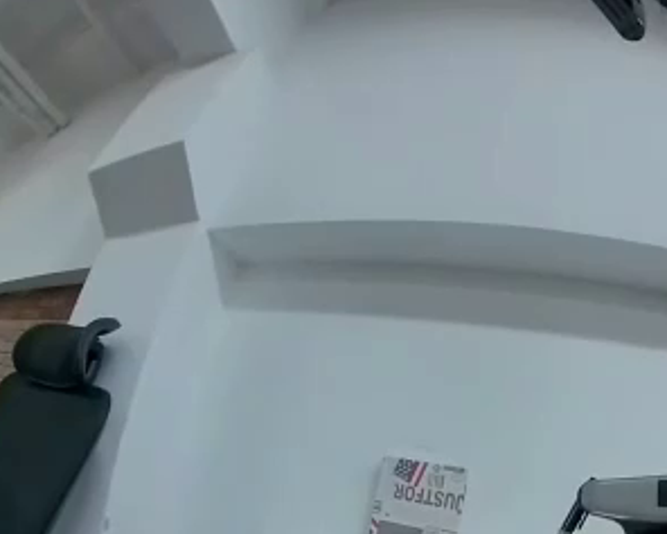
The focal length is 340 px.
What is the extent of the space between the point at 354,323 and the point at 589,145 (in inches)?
29.41

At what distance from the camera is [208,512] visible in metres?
0.638

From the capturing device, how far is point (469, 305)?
755mm

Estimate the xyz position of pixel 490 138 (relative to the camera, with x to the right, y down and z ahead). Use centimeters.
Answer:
(37.9, -34.1, 83.2)

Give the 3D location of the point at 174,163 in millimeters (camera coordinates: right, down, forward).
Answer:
(-403, -279, 881)

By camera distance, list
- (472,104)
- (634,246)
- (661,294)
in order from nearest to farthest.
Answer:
(634,246) < (661,294) < (472,104)

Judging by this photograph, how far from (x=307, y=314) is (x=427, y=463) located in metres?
0.467

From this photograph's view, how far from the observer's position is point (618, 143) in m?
0.737

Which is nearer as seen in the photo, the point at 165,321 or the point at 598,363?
the point at 598,363

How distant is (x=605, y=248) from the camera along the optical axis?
2.012 ft

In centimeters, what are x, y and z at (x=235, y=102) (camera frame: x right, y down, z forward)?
(-29.3, -50.3, 104.3)

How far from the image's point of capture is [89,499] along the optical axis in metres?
0.540

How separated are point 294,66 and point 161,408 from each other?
1.320 m

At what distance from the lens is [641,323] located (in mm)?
610

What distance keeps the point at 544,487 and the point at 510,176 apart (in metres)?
0.677

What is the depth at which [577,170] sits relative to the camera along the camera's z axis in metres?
0.708

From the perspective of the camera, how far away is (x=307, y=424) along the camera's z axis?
69.7 centimetres

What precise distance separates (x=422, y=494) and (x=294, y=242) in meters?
0.663

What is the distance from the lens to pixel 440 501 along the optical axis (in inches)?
19.94

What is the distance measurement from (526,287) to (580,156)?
13.99 inches

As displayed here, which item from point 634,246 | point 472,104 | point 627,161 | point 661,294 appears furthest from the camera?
point 472,104

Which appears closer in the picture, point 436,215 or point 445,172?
point 436,215

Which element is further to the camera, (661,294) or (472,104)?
(472,104)
